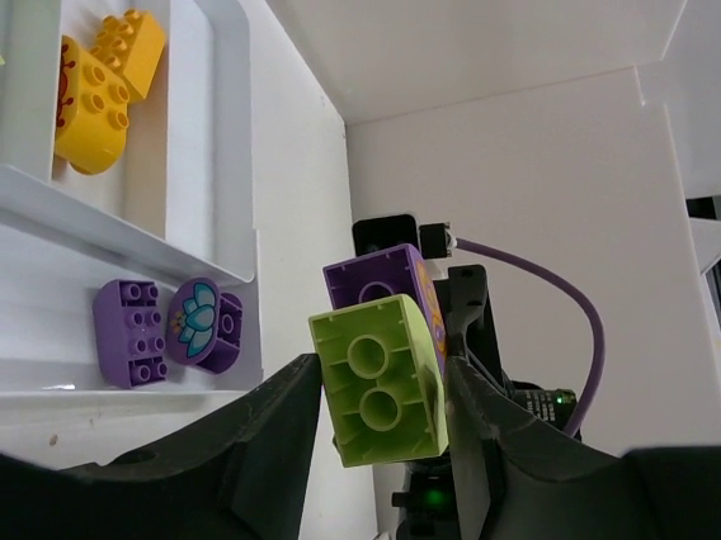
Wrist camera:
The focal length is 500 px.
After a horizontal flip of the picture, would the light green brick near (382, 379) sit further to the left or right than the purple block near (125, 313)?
left
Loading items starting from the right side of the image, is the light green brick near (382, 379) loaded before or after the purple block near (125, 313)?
before
